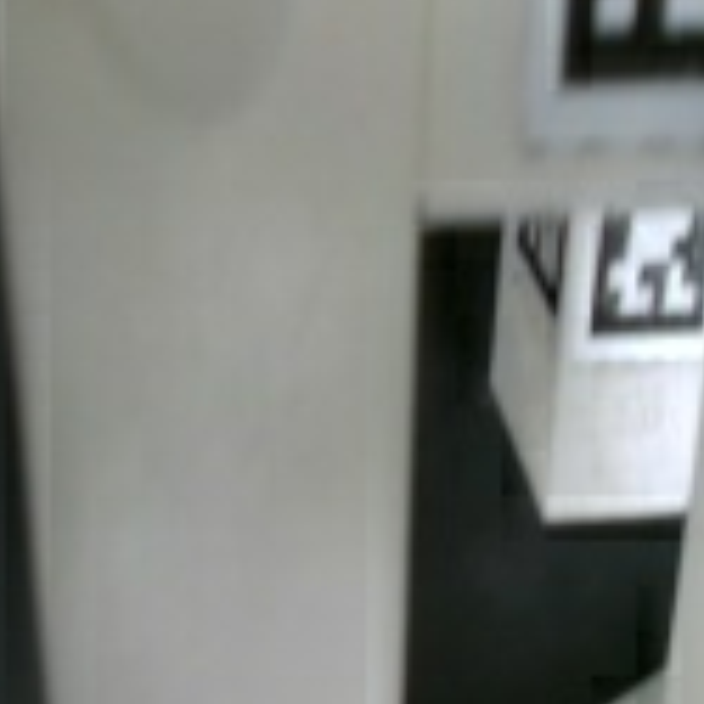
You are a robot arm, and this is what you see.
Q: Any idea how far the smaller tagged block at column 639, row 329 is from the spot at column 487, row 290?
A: 0.029 m
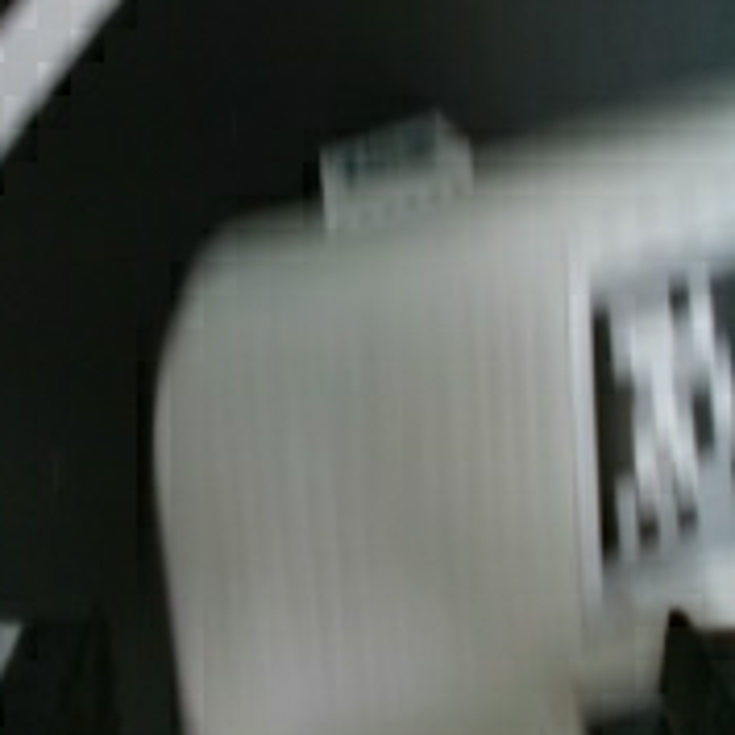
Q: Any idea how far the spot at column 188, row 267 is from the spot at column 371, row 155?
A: 0.048 m
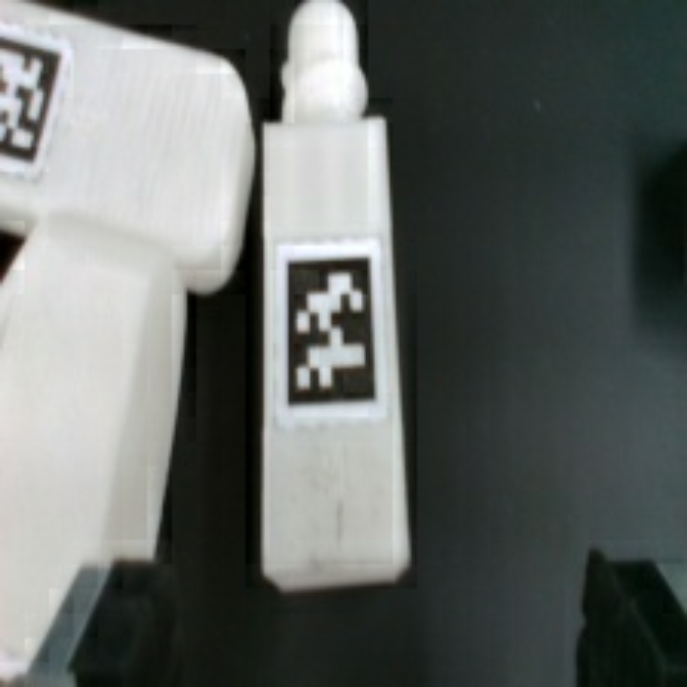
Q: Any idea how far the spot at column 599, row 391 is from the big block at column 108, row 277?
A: 0.131 m
